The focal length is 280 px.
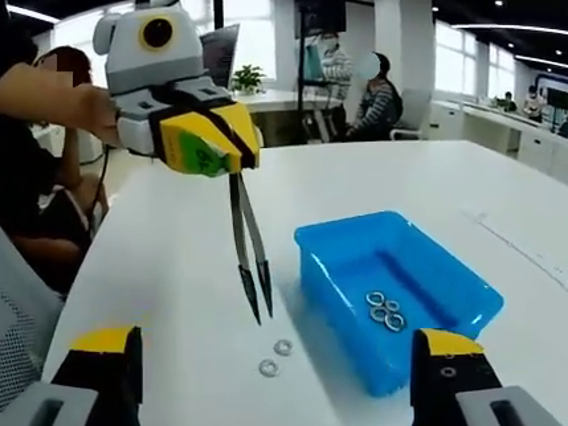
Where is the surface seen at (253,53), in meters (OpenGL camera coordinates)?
(-0.459, 2.434, -3.759)

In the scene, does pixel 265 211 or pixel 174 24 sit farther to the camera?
pixel 265 211

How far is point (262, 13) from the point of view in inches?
138.43

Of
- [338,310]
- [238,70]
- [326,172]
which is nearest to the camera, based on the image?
[338,310]

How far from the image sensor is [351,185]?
1.645 feet

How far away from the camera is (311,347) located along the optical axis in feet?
0.67

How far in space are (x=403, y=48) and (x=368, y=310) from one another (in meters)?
4.29

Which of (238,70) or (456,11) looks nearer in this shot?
(238,70)

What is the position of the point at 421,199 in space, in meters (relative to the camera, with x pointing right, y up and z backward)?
(0.242, 0.023, -0.449)

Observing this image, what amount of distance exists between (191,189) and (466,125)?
3.01m

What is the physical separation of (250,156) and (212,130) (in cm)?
2.4

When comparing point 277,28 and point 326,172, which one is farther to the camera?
point 277,28

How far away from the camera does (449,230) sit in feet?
1.16

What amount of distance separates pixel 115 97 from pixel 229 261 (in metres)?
0.21

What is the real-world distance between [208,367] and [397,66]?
4.37m

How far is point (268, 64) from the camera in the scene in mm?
3875

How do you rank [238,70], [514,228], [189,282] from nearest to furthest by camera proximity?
[189,282] → [514,228] → [238,70]

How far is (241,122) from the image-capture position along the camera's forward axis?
5.36 inches

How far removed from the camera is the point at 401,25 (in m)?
3.14

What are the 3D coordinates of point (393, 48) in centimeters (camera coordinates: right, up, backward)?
(166.1, 245.8, -343.2)

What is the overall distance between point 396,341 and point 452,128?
3.21 meters

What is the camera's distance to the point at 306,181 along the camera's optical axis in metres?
0.52

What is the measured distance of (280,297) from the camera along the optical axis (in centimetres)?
25.8
